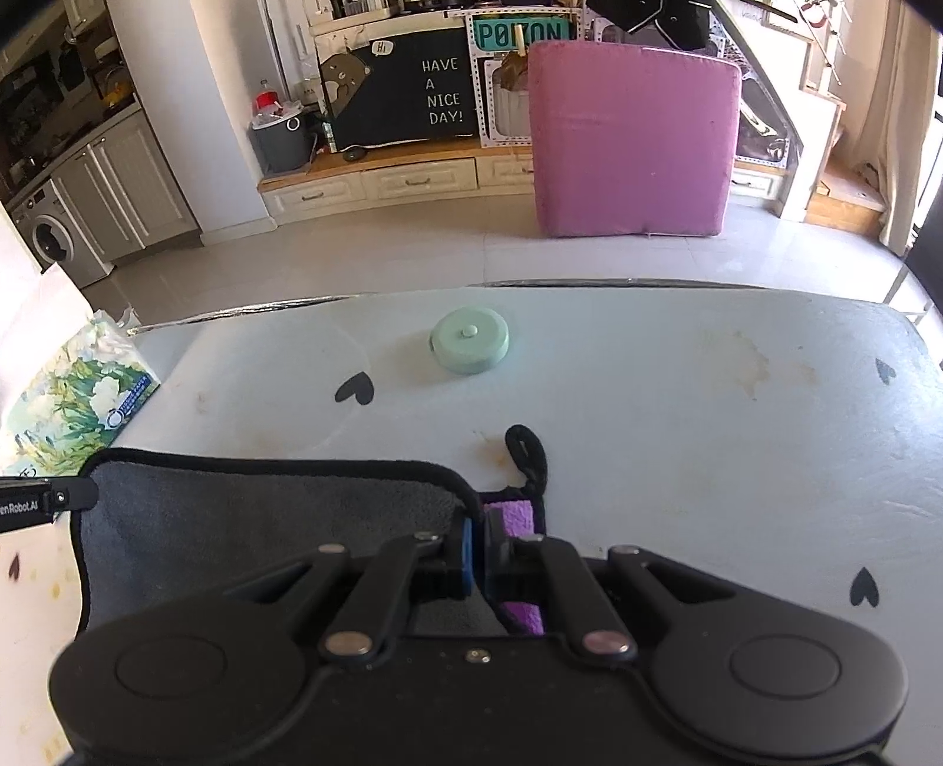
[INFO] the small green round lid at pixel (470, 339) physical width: 5 cm
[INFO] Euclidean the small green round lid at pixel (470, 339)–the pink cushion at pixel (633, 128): 135 cm
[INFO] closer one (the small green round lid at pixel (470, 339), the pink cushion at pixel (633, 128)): the small green round lid
